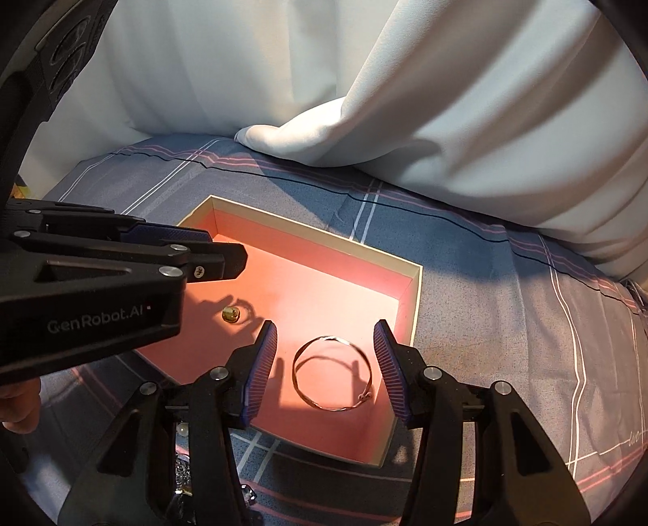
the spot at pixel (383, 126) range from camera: 20.5 centimetres
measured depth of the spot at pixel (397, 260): 18.9 centimetres
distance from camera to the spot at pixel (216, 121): 37.8 centimetres
